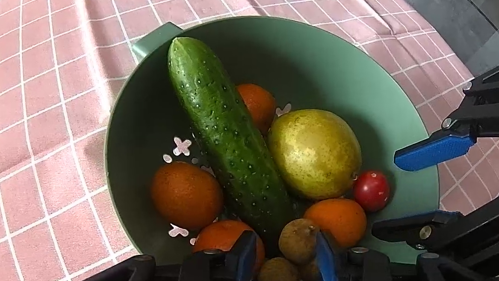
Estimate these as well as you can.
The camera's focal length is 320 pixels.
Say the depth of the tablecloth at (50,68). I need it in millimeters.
233mm
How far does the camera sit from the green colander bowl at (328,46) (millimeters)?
227mm
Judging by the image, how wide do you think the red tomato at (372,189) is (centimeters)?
2.6cm
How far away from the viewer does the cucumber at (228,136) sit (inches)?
7.2in
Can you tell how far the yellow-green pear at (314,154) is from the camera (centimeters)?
19.9cm
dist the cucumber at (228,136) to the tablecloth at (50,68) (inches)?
8.3in
